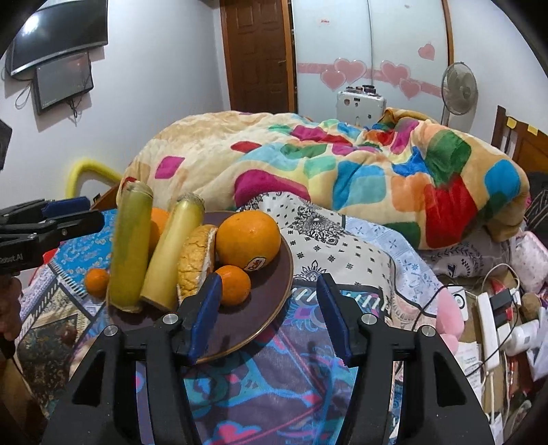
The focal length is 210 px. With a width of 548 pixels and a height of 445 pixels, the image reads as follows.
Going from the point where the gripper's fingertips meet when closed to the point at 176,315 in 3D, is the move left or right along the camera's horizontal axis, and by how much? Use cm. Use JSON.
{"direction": "left", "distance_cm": 3.9}

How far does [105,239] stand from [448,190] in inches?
27.04

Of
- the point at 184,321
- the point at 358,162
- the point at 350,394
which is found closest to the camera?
the point at 184,321

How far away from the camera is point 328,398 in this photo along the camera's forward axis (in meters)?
0.11

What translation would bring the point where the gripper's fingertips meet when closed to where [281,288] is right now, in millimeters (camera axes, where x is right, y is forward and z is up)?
(10, 43, -14)

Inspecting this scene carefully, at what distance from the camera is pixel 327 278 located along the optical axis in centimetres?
10.6

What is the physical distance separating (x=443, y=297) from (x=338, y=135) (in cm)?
71.3

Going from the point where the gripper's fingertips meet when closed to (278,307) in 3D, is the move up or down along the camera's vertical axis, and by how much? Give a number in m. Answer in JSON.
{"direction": "down", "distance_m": 0.025}

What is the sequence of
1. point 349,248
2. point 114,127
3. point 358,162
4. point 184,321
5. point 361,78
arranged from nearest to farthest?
1. point 184,321
2. point 349,248
3. point 358,162
4. point 114,127
5. point 361,78

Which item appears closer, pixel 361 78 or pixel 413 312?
pixel 413 312

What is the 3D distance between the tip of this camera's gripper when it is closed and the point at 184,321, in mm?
65

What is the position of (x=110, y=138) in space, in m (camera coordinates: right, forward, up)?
(-1.076, 1.062, 0.605)

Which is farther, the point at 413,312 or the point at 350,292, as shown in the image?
the point at 413,312

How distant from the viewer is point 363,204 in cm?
39.5

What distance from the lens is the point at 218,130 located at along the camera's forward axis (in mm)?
718

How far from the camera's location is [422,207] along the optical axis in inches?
13.71

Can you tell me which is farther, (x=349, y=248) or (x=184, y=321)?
(x=349, y=248)

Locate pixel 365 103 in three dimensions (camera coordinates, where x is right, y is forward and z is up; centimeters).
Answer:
(70.7, 122.4, 89.6)

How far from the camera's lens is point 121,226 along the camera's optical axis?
0.15m

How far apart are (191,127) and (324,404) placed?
809mm

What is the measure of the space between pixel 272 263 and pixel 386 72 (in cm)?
199.0

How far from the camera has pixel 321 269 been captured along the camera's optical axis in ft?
0.67

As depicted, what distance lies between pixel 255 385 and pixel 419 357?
11.9 cm

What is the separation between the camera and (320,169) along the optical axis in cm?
45.1

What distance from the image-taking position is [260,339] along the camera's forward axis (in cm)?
15.4

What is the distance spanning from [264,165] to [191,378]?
1.283 ft

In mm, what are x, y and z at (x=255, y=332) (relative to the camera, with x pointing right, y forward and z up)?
(-9, 137, -74)
